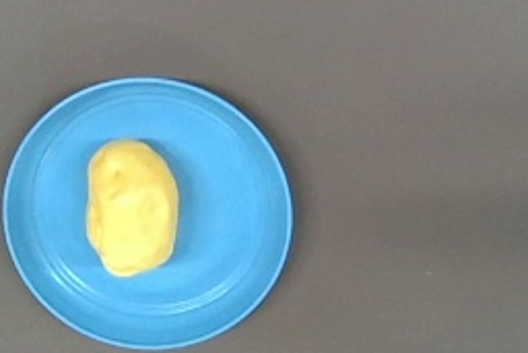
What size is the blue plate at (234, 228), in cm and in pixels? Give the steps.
Actual size ≈ 19.8 cm
Edges: (5, 213), (291, 213)
Apparent size = 291 − 5 = 286 px
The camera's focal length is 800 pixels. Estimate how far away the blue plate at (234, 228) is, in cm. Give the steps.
Depth = focal length × actual size / apparent size = 800 × 19.8 / 286 = 55.4 cm
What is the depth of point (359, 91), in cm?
54.6
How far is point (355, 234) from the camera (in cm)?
56.8
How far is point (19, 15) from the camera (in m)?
0.536
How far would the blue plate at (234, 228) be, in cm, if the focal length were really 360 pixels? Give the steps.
Depth = focal length × actual size / apparent size = 360 × 19.8 / 286 = 24.9 cm
